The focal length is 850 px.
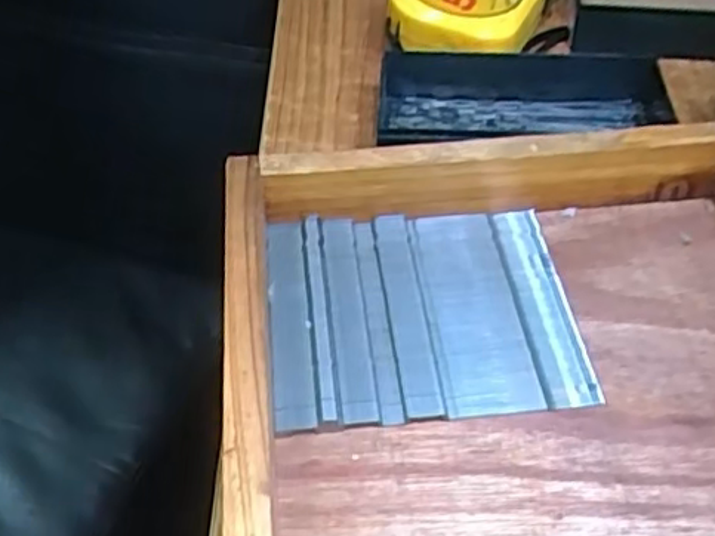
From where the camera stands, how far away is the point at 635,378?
10.83 inches

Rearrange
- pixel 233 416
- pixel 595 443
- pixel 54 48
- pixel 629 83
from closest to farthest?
pixel 233 416
pixel 595 443
pixel 629 83
pixel 54 48

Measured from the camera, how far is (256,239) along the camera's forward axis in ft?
0.937

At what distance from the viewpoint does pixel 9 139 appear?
957mm

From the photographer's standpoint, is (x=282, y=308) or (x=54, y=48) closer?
(x=282, y=308)

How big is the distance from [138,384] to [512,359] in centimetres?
51.6

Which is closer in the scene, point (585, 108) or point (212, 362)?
point (585, 108)

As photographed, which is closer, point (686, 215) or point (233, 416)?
point (233, 416)

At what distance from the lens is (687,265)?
311mm

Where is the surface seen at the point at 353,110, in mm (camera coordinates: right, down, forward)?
(-2, -72, 390)

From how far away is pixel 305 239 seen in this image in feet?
1.040

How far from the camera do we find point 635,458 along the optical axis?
253 millimetres

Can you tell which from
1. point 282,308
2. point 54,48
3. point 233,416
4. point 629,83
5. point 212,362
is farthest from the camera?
point 54,48

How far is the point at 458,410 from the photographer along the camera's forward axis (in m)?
0.266

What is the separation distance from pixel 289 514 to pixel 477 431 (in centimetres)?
6.3

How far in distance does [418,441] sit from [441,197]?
0.105 meters

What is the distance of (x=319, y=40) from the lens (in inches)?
17.38

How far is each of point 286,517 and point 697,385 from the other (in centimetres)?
13.8

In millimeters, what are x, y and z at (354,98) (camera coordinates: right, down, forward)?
(-1, -79, 398)

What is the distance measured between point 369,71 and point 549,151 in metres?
0.127

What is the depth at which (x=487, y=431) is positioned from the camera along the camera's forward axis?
0.261 metres

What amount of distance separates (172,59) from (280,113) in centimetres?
42.4

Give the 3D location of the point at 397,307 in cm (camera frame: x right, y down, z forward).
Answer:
(1.4, 1.4, 29.5)
